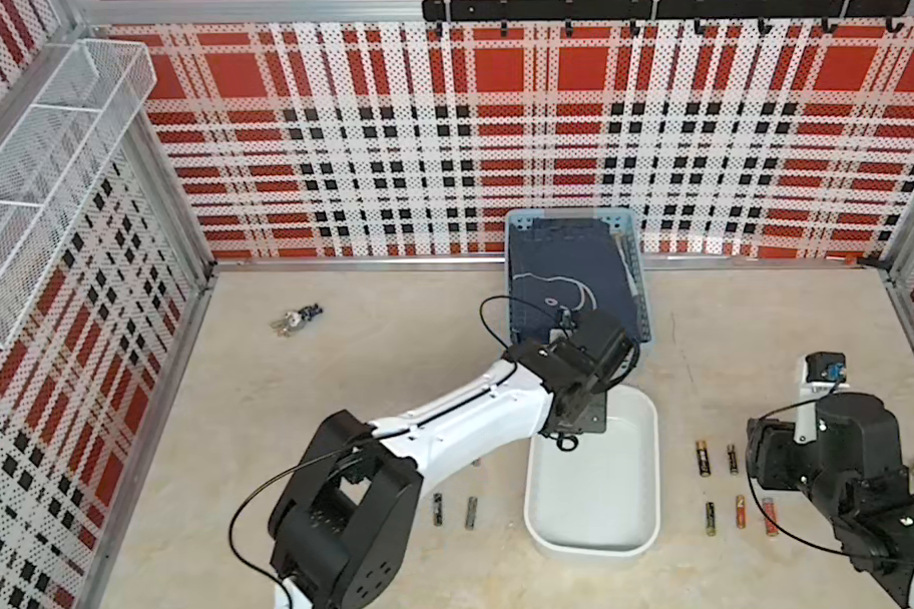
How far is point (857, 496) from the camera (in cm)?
61.9
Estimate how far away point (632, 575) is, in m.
0.90
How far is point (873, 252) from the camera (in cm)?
127.4
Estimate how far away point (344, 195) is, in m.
1.20
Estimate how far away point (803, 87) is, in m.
1.04
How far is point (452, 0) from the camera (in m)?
0.90
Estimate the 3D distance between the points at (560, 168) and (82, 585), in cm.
88.7
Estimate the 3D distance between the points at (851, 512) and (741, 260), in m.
0.71
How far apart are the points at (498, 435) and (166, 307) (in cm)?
79.3
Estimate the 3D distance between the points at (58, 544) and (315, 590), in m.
0.54
